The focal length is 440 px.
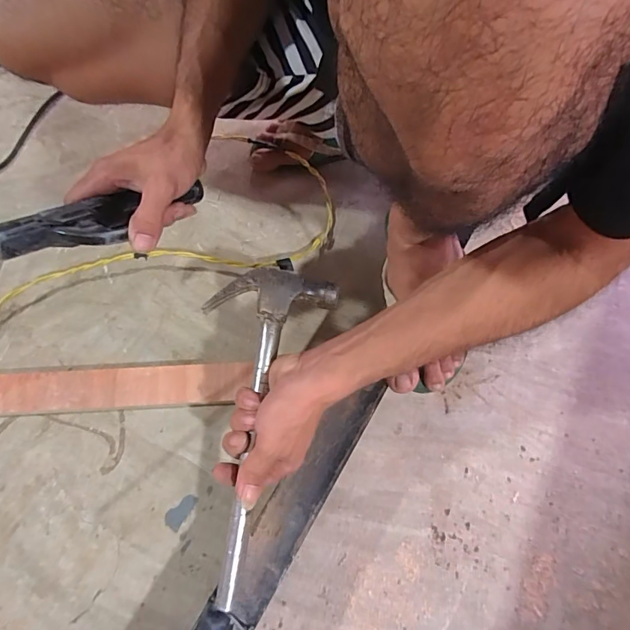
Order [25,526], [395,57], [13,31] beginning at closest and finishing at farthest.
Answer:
[395,57] < [13,31] < [25,526]

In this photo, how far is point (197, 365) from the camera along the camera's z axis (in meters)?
0.575

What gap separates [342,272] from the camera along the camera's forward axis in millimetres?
652

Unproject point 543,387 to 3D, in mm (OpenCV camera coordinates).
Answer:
(311, 98, 596)

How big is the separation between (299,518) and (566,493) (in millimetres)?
346

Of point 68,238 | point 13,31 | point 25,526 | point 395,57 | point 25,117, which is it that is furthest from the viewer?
point 25,117

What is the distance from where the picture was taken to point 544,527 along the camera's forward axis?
53.4cm

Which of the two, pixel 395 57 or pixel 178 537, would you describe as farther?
pixel 178 537

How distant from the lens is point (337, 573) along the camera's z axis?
51.1cm

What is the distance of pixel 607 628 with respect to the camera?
1.623ft

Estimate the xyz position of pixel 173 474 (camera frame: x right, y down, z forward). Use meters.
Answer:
(-0.177, 0.200, 0.549)

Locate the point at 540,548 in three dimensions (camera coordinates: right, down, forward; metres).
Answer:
(0.270, 0.280, 0.525)

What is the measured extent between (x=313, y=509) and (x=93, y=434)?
1.010ft

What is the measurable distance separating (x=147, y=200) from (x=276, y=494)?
0.311m

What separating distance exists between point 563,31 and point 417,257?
354 millimetres

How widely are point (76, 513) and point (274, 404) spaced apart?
33.5 centimetres

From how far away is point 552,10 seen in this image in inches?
4.42

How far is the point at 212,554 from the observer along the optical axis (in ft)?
1.686

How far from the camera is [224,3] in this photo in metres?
0.397

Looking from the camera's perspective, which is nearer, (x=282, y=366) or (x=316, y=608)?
(x=282, y=366)

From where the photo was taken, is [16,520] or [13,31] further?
[16,520]

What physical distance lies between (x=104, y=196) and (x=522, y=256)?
1.209 ft

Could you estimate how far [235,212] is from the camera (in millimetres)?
683
